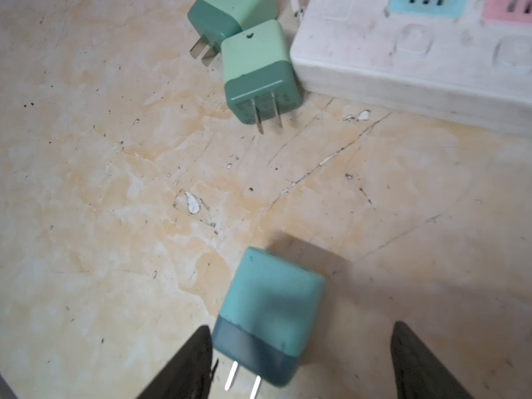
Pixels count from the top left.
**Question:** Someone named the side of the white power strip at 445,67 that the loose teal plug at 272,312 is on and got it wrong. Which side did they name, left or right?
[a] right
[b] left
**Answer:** a

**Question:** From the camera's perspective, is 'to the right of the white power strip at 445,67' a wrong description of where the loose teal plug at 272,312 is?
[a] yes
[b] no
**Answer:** a

